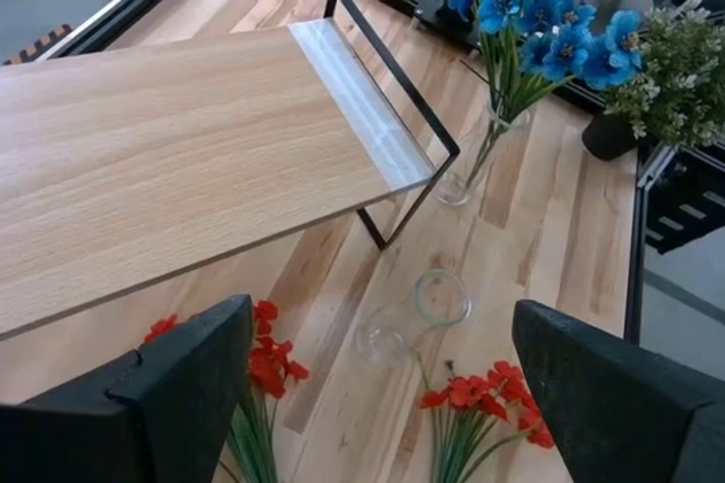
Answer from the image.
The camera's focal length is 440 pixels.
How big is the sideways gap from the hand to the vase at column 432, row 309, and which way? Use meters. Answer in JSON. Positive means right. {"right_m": 0.079}
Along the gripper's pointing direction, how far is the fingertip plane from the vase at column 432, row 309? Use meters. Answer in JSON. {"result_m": 0.327}
